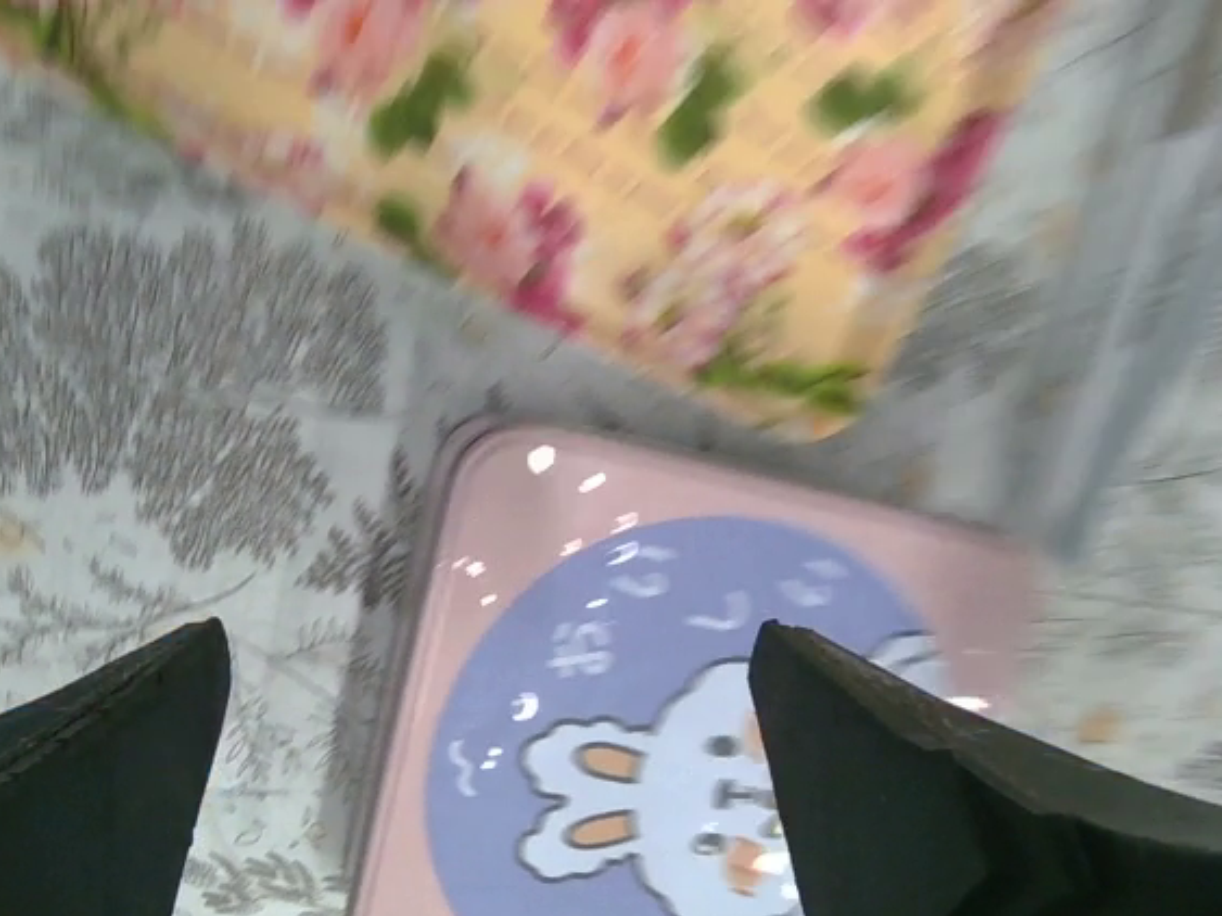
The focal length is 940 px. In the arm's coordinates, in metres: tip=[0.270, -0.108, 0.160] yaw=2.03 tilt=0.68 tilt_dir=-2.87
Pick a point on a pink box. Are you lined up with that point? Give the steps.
Pink box: pixel (574, 899)
Going straight down, the gripper lands at: (438, 523)
Gap right in the image ≈ 0.038 m
Gap up in the image ≈ -0.113 m
Image right, in the arm's axes = (cos(yaw), sin(yaw)) = (cos(2.03), sin(2.03)) = (-0.443, 0.896)
Image up, in the arm's axes = (-sin(yaw), cos(yaw)) = (-0.896, -0.443)
Move = gap right · image right + gap up · image up = 0.038 · (-0.443, 0.896) + (-0.113) · (-0.896, -0.443) = (0.084, 0.084) m
New position = tip + move = (0.270, -0.108) + (0.084, 0.084) = (0.354, -0.024) m
Length of the move = √(0.084² + 0.084²) = 0.119 m
Lined up (within 0.02 m)? 0.119 ≥ 0.02, so no
